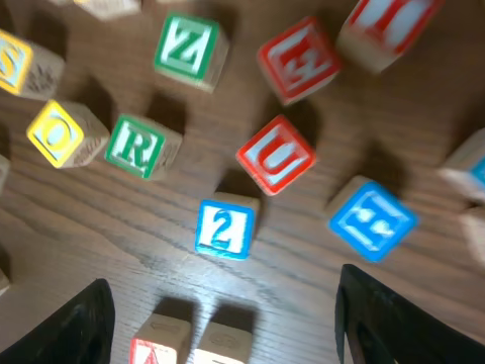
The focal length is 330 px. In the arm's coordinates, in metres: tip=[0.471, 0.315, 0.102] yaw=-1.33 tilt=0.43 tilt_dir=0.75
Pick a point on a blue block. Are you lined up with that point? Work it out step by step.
Blue block: at (226, 218)
Where the gripper would land: (249, 238)
Error right in the picture: about -0.012 m
Error up in the picture: about 0.010 m
Picture right, in the arm's axes = (cos(yaw), sin(yaw)) = (cos(-1.33), sin(-1.33)) = (0.238, -0.971)
Picture up, in the arm's axes = (-sin(yaw), cos(yaw)) = (0.971, 0.238)
Move = error right * picture right + error up * picture up = -0.012 * (0.238, -0.971) + 0.010 * (0.971, 0.238) = (0.007, 0.014) m
Goal = tip + move = (0.471, 0.315) + (0.007, 0.014) = (0.478, 0.329) m
Distance to move = sqrt(0.007^2 + 0.014^2) = 0.016 m
Lined up (within 0.02 m)? 0.016 < 0.02, so yes
